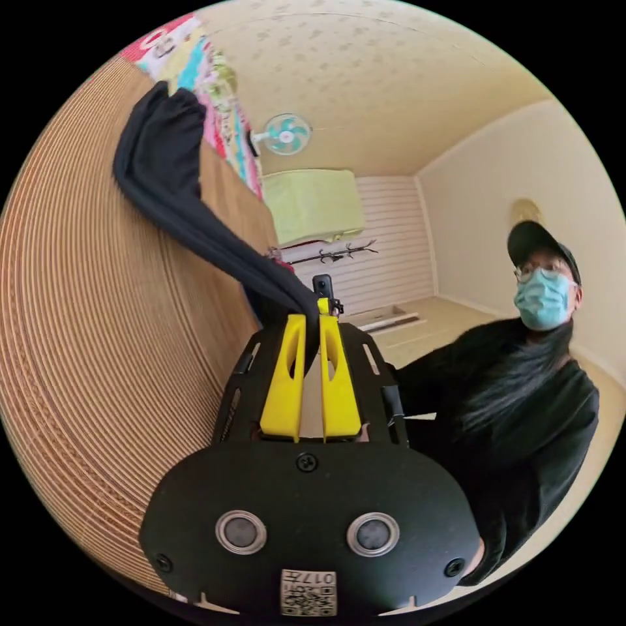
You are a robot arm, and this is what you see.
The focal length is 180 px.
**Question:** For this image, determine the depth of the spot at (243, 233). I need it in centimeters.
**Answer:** Around 64.0 centimeters

